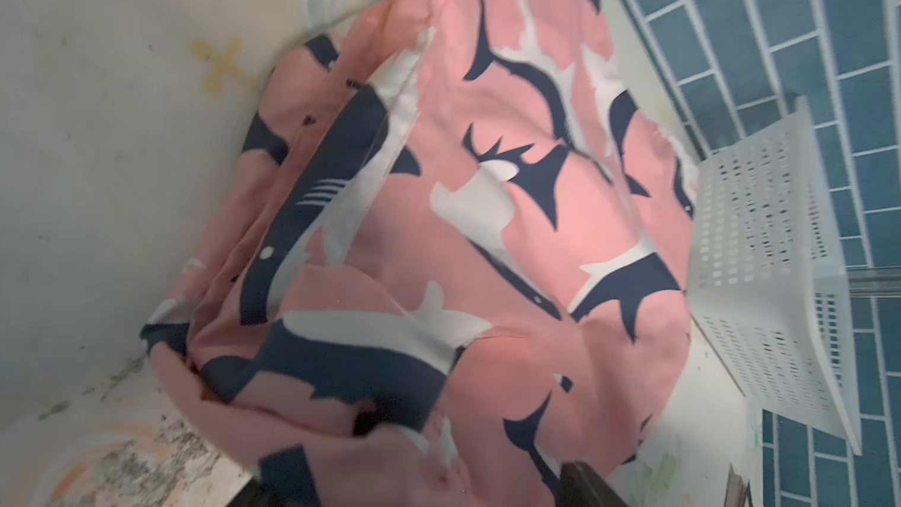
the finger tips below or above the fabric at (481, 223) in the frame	Below.
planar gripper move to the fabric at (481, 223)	Right by 1 in, up by 0 in.
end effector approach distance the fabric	5 in.
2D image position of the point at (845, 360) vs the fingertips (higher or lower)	Higher.
